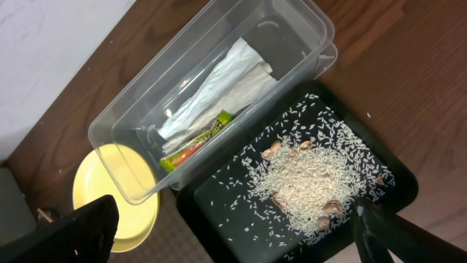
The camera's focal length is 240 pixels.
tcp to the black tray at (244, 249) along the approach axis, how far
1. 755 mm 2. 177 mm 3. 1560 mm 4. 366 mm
2
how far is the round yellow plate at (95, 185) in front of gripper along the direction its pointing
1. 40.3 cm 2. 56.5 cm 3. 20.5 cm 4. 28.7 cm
4
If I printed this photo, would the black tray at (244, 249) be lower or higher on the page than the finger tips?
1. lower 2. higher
1
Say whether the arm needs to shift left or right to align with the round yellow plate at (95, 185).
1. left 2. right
1
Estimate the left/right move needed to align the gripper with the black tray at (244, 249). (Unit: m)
0.018 m to the right
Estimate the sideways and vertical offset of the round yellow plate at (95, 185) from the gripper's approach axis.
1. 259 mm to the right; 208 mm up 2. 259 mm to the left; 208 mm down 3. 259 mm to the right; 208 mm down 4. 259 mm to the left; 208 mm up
2
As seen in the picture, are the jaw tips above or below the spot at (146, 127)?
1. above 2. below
2
